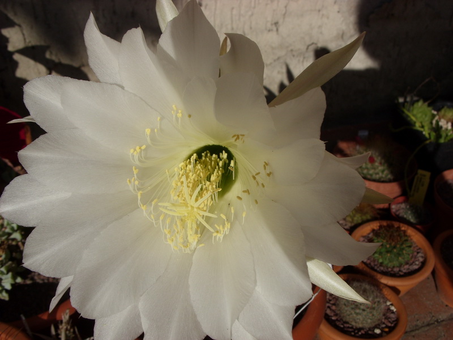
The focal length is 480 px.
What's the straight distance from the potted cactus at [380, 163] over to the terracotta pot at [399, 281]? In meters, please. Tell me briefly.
0.148 m
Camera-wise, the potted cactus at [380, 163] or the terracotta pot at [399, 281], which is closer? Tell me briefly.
The terracotta pot, by the look of it.
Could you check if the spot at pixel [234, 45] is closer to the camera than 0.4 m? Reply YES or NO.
YES.
